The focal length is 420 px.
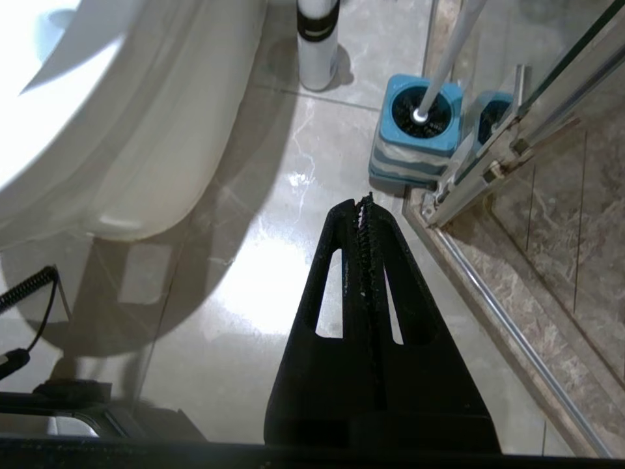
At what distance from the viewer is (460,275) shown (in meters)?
0.602

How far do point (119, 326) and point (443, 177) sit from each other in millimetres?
514

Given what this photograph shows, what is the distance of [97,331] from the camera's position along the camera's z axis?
619 mm

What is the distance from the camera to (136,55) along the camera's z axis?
320 mm

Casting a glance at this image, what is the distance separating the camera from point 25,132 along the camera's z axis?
265 mm

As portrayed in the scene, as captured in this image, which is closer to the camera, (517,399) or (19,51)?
(19,51)

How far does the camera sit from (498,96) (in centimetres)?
41.0

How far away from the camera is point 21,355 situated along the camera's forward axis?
19.81 inches

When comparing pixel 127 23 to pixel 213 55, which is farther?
pixel 213 55

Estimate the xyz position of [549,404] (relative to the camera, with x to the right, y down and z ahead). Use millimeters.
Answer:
(324, 232, 569)

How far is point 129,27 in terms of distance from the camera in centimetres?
29.7

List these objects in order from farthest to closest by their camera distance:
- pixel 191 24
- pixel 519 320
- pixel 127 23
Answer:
pixel 519 320
pixel 191 24
pixel 127 23

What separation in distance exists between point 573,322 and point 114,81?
64.7 cm

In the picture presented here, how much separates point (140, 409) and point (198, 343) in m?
0.118

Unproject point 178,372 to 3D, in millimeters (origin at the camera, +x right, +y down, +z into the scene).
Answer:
(-196, 198, 605)

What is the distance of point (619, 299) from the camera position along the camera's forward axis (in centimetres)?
61.2

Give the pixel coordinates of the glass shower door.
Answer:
(581, 196)

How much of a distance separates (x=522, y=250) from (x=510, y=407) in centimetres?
22.8
